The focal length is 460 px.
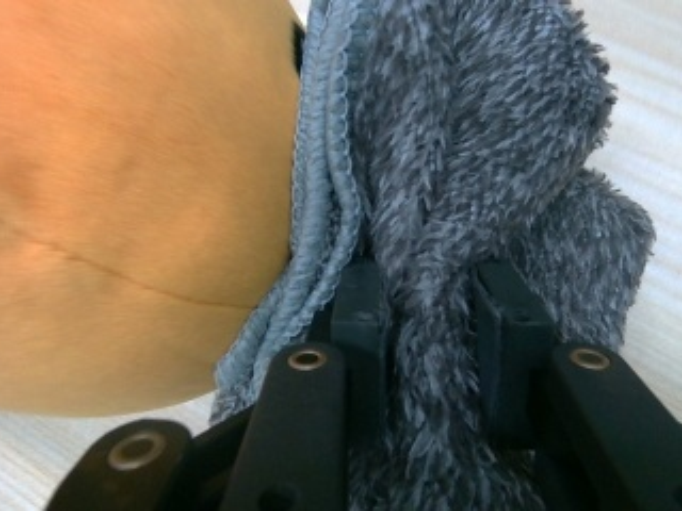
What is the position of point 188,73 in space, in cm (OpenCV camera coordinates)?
(-3.1, -3.8, 9.9)

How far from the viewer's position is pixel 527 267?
0.103 metres

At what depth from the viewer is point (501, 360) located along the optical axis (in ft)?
0.238

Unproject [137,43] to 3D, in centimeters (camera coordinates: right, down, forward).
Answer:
(-3.9, -4.1, 9.3)

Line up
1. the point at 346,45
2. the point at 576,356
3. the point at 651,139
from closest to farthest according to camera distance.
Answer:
the point at 576,356 → the point at 346,45 → the point at 651,139

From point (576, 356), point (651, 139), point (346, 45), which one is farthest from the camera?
point (651, 139)

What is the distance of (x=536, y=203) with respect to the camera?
0.093 metres

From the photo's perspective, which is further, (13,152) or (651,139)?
(651,139)

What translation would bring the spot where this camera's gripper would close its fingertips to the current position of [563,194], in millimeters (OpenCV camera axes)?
(38, -22, 2)

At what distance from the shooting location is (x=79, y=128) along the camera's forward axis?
89 mm

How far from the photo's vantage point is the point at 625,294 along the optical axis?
0.351ft

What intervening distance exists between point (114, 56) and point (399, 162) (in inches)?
2.27

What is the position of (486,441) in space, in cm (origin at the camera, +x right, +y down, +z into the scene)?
(2.6, 3.3, 8.0)

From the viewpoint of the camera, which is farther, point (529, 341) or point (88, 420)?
point (88, 420)

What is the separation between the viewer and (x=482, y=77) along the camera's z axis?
0.095m

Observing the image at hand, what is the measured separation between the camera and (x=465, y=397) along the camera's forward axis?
0.271 feet

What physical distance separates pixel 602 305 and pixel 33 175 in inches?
4.71

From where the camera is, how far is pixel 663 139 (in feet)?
0.501

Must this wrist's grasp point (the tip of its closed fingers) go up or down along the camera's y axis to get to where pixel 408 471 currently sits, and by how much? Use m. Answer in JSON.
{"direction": "down", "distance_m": 0.032}

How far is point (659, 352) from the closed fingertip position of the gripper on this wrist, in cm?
9.0

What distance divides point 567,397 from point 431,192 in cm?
4.7

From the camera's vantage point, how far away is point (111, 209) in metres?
0.095

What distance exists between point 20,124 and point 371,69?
0.211 feet

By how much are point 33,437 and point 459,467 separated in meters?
0.147

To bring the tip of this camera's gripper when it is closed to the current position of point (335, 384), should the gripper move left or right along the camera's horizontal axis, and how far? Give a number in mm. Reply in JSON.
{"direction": "left", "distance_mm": 20}

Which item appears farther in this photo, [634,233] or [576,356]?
[634,233]

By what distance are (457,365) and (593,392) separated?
0.091 feet
